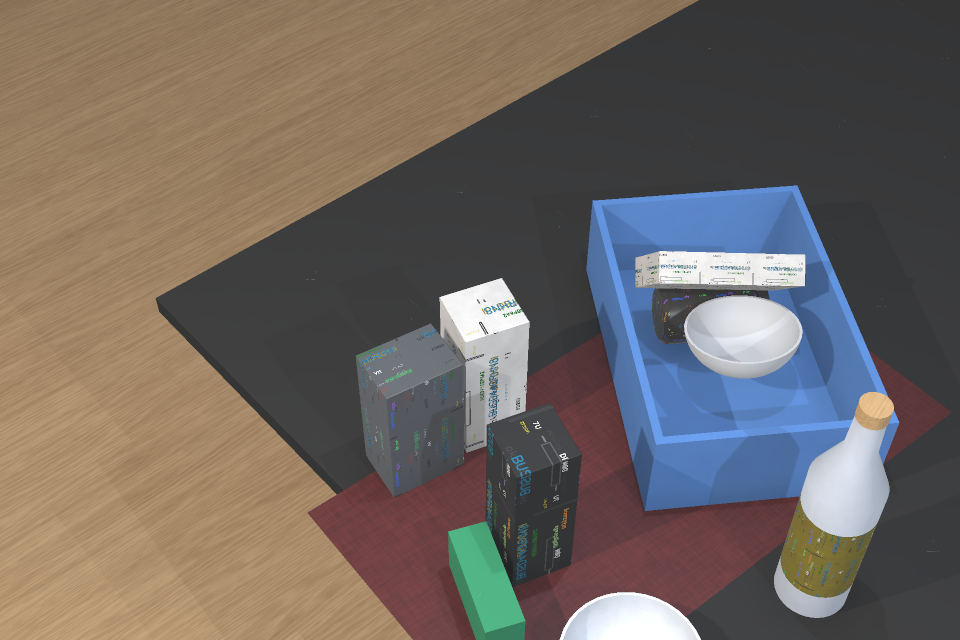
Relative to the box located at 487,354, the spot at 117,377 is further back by 3 ft.
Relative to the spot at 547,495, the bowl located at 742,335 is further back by 1 ft.
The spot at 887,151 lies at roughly 6 ft from the camera.
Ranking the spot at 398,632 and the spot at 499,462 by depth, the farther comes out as the spot at 398,632.
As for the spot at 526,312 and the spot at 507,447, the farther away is the spot at 526,312.
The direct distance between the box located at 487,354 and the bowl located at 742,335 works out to 1 ft.
